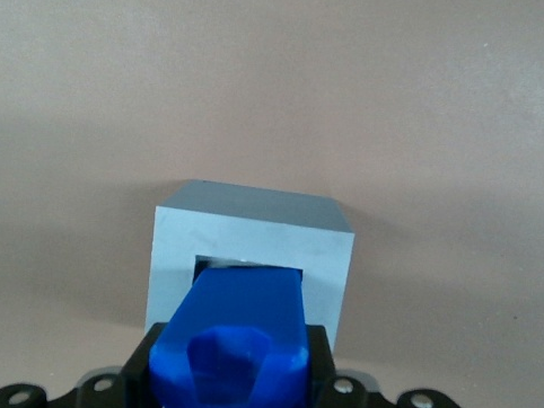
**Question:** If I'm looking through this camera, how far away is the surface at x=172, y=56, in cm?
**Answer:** Roughly 25.4 cm.

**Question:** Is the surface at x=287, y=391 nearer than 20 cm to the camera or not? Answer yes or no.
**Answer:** yes

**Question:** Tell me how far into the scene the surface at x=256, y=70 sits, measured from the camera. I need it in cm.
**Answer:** It's about 25.6 cm away.

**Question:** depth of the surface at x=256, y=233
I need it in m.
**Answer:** The surface at x=256, y=233 sits about 0.197 m away.

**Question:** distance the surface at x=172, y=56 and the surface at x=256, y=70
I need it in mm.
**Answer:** My estimate is 51 mm.

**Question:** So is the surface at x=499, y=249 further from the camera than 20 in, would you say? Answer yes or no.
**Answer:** no

